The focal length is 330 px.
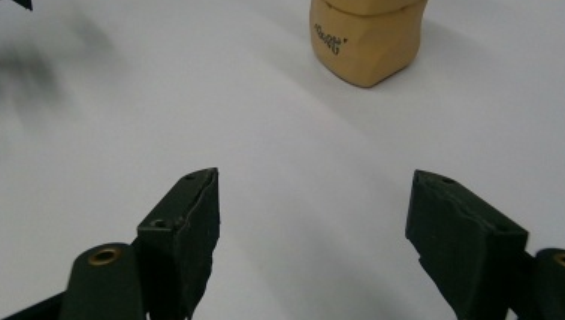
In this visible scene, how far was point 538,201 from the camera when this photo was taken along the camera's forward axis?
0.575 feet

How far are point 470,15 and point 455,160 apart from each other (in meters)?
0.156

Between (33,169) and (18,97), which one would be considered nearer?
(33,169)

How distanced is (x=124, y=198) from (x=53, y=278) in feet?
0.202

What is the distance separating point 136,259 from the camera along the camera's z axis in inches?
2.62

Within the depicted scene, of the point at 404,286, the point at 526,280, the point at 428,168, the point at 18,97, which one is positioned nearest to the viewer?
the point at 526,280

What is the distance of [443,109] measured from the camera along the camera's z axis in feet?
0.724

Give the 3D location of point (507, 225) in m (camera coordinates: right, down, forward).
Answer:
(0.048, 0.014, 0.068)

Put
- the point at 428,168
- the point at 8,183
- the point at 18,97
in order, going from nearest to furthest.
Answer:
the point at 428,168, the point at 8,183, the point at 18,97

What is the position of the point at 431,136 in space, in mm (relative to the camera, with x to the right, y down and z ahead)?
(96, -15, 209)

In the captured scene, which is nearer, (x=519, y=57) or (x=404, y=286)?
(x=404, y=286)

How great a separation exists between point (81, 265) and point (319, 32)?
0.712 feet

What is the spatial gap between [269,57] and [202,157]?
0.368ft

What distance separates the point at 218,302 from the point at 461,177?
15.4cm

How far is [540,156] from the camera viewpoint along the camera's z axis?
190 mm

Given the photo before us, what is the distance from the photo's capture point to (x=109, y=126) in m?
0.266

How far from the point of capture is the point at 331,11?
21.1cm

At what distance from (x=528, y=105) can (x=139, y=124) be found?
28.0 centimetres

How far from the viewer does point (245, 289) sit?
0.562ft

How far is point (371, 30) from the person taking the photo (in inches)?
8.09

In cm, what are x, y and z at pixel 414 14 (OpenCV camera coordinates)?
(8.4, -9.3, 20.7)

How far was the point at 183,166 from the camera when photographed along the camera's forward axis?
8.96 inches

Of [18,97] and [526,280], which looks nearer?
[526,280]
